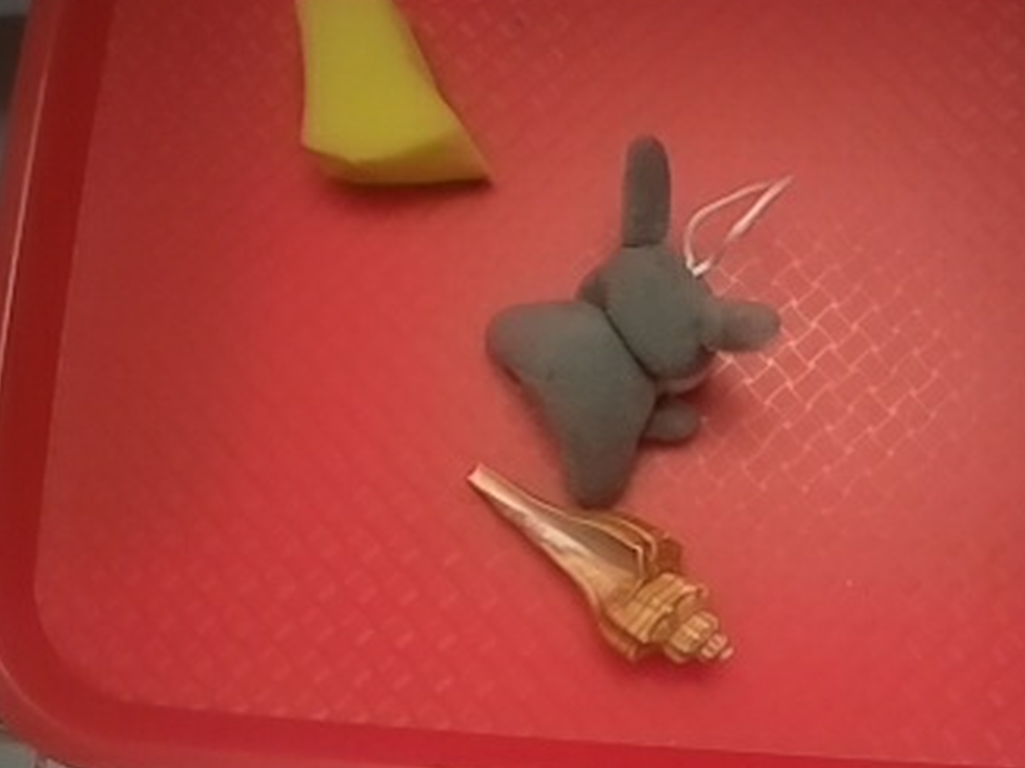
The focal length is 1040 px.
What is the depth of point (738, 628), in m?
0.29
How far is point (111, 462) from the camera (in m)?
0.30
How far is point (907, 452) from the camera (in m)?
0.29
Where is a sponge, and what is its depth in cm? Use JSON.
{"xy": [383, 86], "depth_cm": 27.3}
